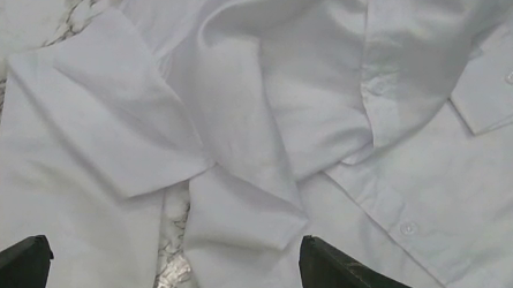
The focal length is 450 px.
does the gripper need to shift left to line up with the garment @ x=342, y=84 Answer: no
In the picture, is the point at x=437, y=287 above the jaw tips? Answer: no
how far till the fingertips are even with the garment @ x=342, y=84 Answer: 214 mm
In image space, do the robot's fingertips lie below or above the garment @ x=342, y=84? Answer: below
